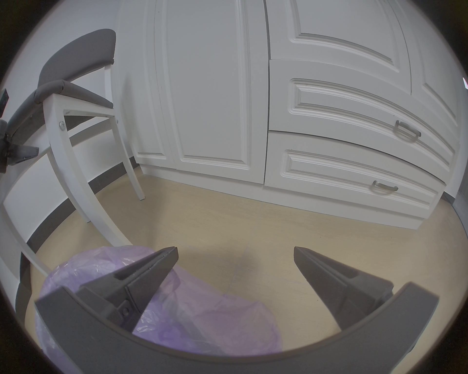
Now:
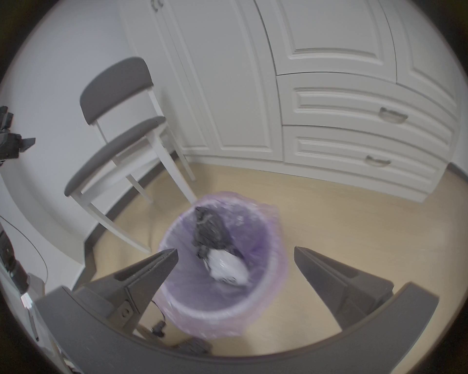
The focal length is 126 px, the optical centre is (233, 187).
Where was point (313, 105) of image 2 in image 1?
[316, 106]
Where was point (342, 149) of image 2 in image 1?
[345, 171]
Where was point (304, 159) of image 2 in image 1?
[293, 182]
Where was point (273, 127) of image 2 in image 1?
[255, 133]
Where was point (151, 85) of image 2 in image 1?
[111, 62]
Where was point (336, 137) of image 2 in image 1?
[340, 155]
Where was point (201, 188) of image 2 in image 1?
[147, 209]
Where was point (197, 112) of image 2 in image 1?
[157, 107]
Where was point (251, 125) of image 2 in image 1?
[224, 128]
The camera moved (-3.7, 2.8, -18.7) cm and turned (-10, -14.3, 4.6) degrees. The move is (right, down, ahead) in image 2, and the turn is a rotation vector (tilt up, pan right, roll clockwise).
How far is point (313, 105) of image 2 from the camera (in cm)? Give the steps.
In image 1: (316, 106)
Lens distortion: too large to triangulate
Estimated depth ≈ 33.0 cm
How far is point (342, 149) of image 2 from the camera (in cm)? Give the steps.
In image 1: (345, 171)
Lens distortion: too large to triangulate
Estimated depth ≈ 37.3 cm
